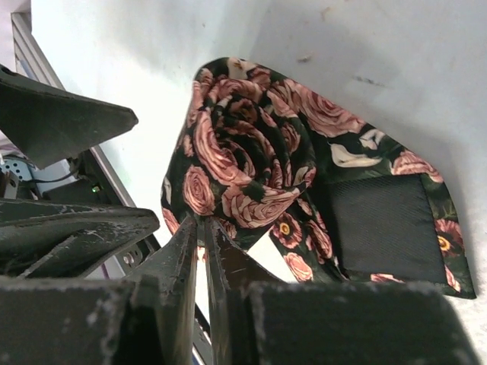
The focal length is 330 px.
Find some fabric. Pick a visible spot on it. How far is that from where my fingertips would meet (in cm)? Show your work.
Where the fingertips would meet: pixel (199, 222), depth ~ 14.9 cm
Fabric: pixel (282, 163), depth ~ 15.1 cm
Ahead = object depth - fingertip depth = 15.1 - 14.9 = 0.2 cm
Right of the fingertips ~ 3.8 cm
Down from the fingertips ~ -2.7 cm
Distance = sqrt(ahead**2 + right**2 + down**2) = sqrt(0.2**2 + 3.8**2 + (-2.7)**2) = 4.7 cm
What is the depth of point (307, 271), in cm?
18.7
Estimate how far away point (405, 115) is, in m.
0.130
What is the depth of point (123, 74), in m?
0.289
